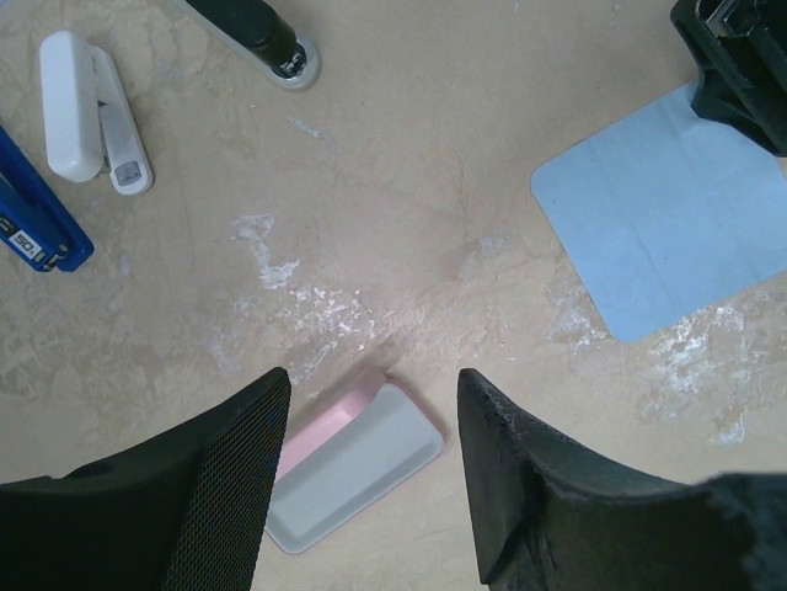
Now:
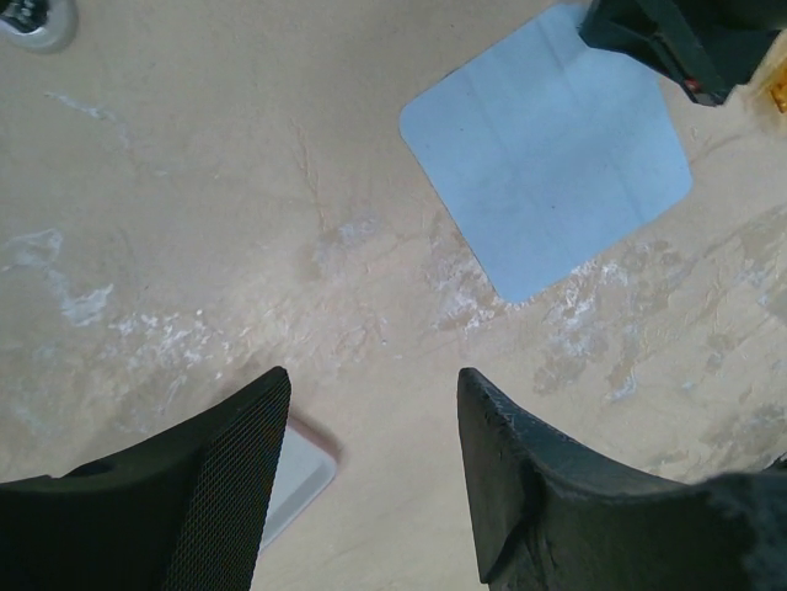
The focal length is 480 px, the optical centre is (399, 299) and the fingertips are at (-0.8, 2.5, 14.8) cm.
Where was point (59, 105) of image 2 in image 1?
[294, 127]
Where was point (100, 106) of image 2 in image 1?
[321, 130]
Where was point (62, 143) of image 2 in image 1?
[290, 153]
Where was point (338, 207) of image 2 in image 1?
[482, 223]
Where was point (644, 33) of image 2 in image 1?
[742, 110]
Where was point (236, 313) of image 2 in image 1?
[385, 297]
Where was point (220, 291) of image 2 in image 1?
[377, 277]
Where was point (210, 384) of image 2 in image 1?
[353, 354]
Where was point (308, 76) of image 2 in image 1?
[474, 119]
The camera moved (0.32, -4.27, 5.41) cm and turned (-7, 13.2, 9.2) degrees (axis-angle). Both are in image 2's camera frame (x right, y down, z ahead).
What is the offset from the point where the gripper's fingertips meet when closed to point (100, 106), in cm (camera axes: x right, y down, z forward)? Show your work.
Same point in image 1: (321, 130)
Lens distortion: too large to triangulate
Depth by eye ≈ 24.1 cm
Right of the camera ≈ -15.3 cm
Down from the camera ≈ -9.8 cm
From the fingertips = (right, down, depth) − fingertips = (-15.3, -9.8, 24.1) − (-0.8, 2.5, 14.8) = (-14.5, -12.3, 9.3) cm
If I closed now, would that point be between the fingertips? no
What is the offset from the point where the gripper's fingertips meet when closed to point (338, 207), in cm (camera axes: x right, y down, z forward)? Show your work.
Same point in image 1: (482, 223)
Lens distortion: small
With the camera's turn undone = (482, 223) rotated by (7, -13.2, -9.2) degrees = (353, 159)
Shift in y = 159 − 207 = -48 px
Pixels from centre = 159 − 299 = -140 px
Depth = (focal length × move down − pixels from centre × move ahead) / shift = (480 × (-4.27) − (-140) × 5.41) / (-48) = (-2049.6 − (-757.4)) / (-48) = -1292.2 / (-48) = 26.9 cm
Right of the camera = (x − centre x) × depth / focal length = (338 − 399) × 26.9 / 480 = -3.4 cm
Down from the camera = (y − centre y) × depth / focal length = (207 − 299) × 26.9 / 480 = -5.2 cm
From the fingertips = (right, down, depth) − fingertips = (-3.4, -5.2, 26.9) − (-0.8, 2.5, 14.8) = (-2.6, -7.7, 12.1) cm
If I closed now, would that point be between the fingertips? no
